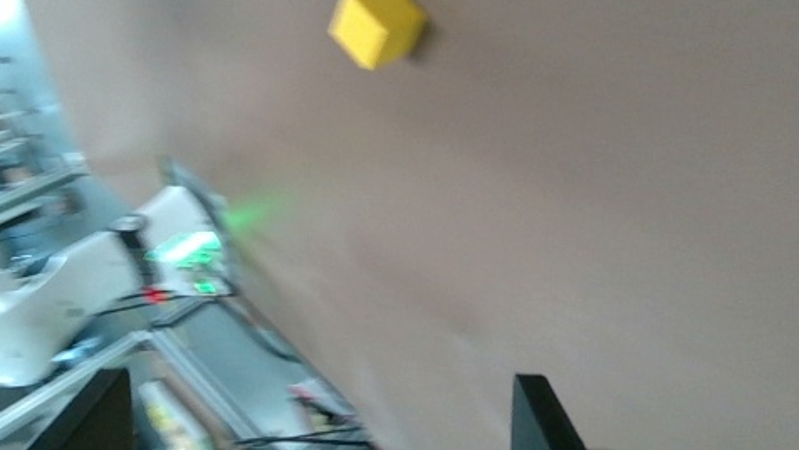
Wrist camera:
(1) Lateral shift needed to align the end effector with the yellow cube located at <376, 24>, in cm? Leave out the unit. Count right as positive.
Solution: +1.8
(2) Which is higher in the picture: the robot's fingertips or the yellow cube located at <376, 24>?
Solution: the yellow cube located at <376, 24>
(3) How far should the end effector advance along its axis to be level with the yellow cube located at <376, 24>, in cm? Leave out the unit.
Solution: 37.8
